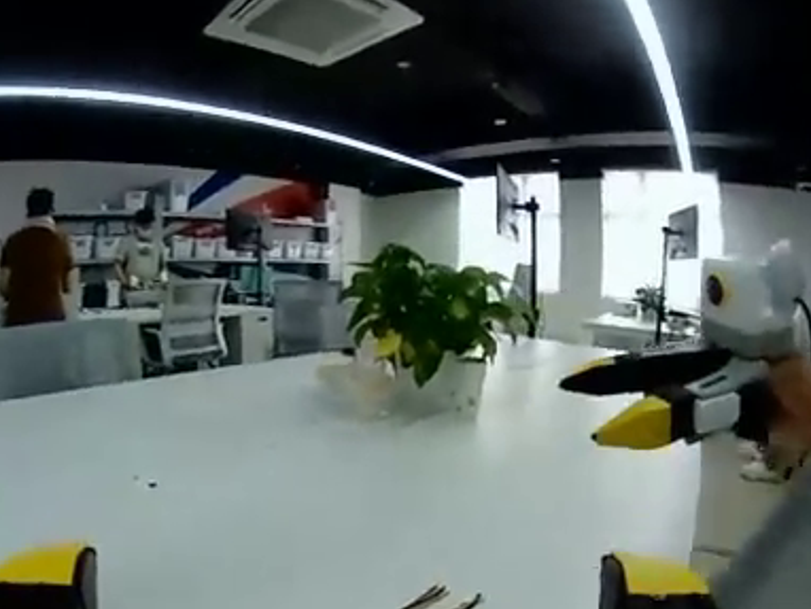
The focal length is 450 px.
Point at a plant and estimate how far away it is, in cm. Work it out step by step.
Location: (425, 310)
Edges: (364, 264), (493, 353)
Size in pixels = sqrt((493 - 364)**2 + (353 - 264)**2) = 157 px
Actual size ~ 31.8 cm
Depth = focal length * actual size / size in pixels = 450 * 31.8 / 157 = 91.1 cm
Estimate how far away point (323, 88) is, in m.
3.70
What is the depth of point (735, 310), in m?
0.22
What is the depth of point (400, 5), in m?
2.08
